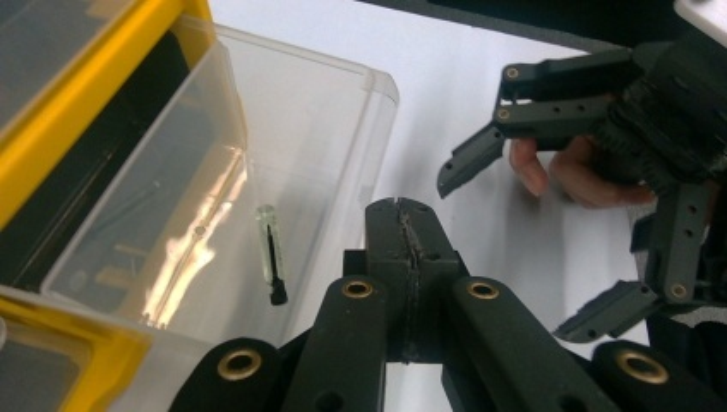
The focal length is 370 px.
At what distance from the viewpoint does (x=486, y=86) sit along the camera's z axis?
0.313m

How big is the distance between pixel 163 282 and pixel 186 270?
0.53 inches

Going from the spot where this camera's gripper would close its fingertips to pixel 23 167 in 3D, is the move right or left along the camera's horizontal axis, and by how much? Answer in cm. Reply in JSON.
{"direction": "left", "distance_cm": 10.3}

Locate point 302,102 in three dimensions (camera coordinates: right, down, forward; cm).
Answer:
(-3.1, -5.4, 19.1)

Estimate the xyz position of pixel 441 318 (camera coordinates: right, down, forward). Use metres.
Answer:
(0.016, 0.024, 0.079)

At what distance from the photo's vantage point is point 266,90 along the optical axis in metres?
0.187

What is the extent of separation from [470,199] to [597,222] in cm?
9.3

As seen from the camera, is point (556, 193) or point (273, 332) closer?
point (273, 332)

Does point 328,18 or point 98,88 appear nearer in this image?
point 98,88

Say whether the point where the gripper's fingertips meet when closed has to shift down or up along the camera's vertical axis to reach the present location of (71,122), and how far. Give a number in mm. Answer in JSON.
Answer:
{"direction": "up", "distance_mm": 33}

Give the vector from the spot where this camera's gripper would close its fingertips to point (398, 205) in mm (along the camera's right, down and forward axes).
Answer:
(2, -8, 5)

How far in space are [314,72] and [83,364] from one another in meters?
0.160

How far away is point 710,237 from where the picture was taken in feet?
0.488

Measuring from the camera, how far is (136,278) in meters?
0.175

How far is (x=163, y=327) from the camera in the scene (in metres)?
0.191

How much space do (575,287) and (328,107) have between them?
0.616 ft

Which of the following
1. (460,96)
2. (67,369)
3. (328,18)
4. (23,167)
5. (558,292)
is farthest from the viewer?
(328,18)

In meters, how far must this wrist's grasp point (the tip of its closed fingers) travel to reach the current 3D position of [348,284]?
0.042

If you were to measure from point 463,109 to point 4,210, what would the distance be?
0.276 metres

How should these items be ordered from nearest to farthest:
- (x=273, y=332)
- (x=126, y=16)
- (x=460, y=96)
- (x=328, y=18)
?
(x=126, y=16), (x=273, y=332), (x=460, y=96), (x=328, y=18)

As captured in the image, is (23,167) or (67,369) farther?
(67,369)

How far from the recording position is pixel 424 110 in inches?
11.44

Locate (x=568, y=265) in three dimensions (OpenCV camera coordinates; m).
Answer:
(0.133, 0.038, 0.241)

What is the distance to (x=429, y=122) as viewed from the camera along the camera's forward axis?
285 mm

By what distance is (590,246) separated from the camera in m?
0.250

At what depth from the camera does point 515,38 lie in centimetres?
35.1
